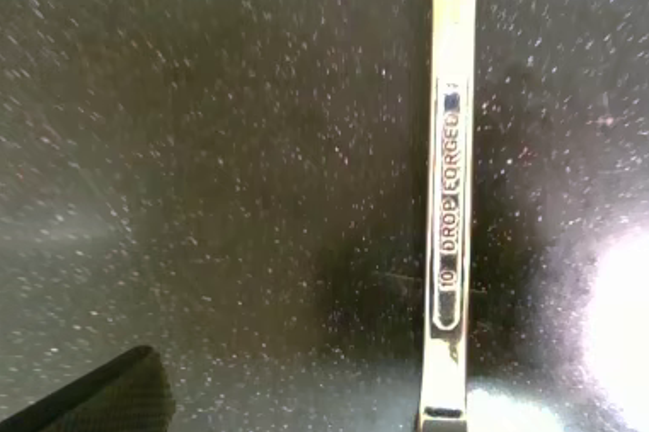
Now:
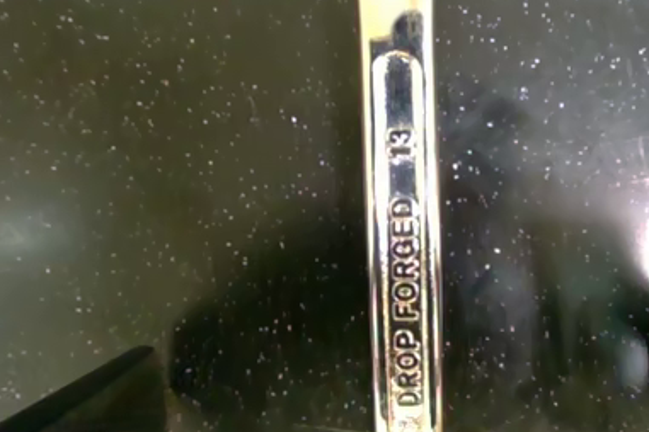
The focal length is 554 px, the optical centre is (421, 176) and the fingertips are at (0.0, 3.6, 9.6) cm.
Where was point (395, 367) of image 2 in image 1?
[441, 223]
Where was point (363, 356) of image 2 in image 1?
[419, 225]
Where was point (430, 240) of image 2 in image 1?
[467, 146]
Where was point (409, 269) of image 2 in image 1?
[454, 159]
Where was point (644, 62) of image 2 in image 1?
[608, 45]
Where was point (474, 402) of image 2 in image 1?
[489, 263]
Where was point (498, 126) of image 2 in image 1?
[512, 82]
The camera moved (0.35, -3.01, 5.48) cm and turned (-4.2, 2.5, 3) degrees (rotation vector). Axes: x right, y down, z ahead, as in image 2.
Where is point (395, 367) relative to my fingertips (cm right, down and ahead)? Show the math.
Match in image 1: (441, 223)
Lens distortion: small
Corrected for the turn = (441, 223) rotated by (4.2, -2.5, -3) degrees = (418, 182)
Disparity in y = 182 − 367 = -185 px
Pixels from centre = 182 − 176 = 6 px
Depth = (focal length × move down − pixels from centre × move ahead) / disparity = (554 × (-3.01) − 6 × 5.48) / (-185) = (-1667.54 − 32.88) / (-185) = -1700.42 / (-185) = 9.2 cm
Right of the camera = (x − centre x) × depth / focal length = (395 − 421) × 9.2 / 554 = -0.4 cm
Down from the camera = (y − centre y) × depth / focal length = (367 − 176) × 9.2 / 554 = 3.2 cm
From the fingertips = (right, down, depth) − fingertips = (-0.4, 3.2, 9.2) − (0.0, 3.6, 9.6) = (-0.4, -0.4, -0.4) cm
Would closing now pinch that exact spot? yes
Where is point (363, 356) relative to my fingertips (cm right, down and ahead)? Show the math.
Match in image 1: (419, 225)
Lens distortion: small
Corrected for the turn = (419, 225) rotated by (4.2, -2.5, -3) degrees = (396, 185)
Disparity in y = 185 − 356 = -171 px
Pixels from centre = 185 − 176 = 9 px
Depth = (focal length × move down − pixels from centre × move ahead) / disparity = (554 × (-3.01) − 9 × 5.48) / (-171) = (-1667.54 − 49.32) / (-171) = -1716.86 / (-171) = 10.0 cm
Right of the camera = (x − centre x) × depth / focal length = (363 − 421) × 10.0 / 554 = -1.0 cm
Down from the camera = (y − centre y) × depth / focal length = (356 − 176) × 10.0 / 554 = 3.2 cm
From the fingertips = (right, down, depth) − fingertips = (-1.0, 3.2, 10.0) − (0.0, 3.6, 9.6) = (-1.0, -0.4, 0.4) cm
Would closing now pinch that exact spot? yes
